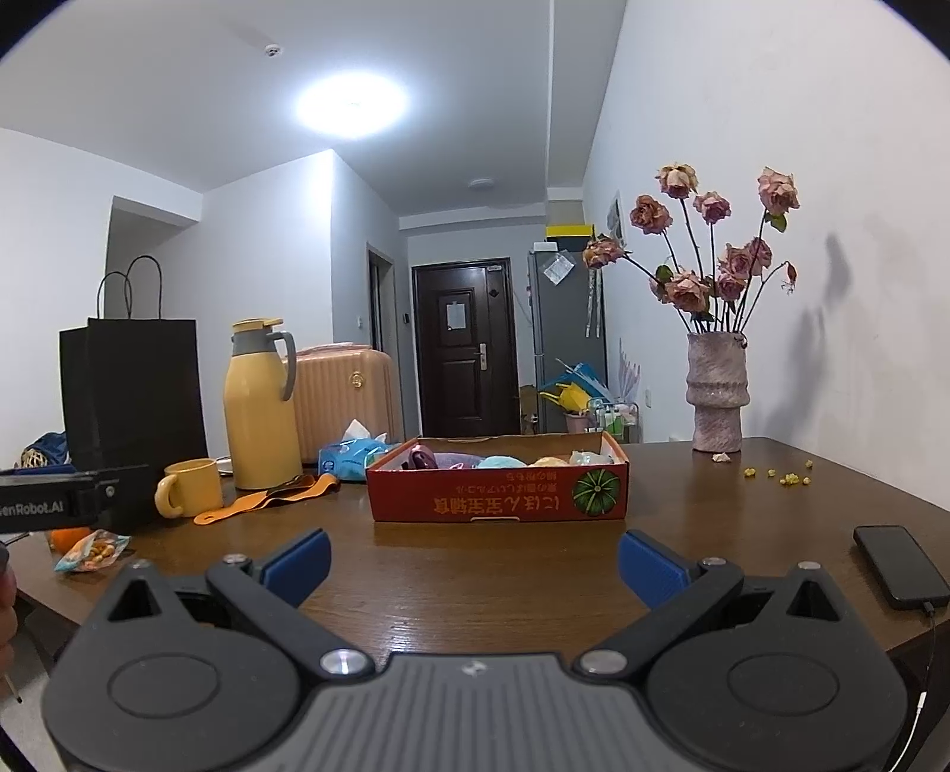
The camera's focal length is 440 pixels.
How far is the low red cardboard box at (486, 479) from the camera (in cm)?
54.7
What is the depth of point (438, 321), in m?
5.099
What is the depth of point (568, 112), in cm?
229.9
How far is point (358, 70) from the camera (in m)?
1.860
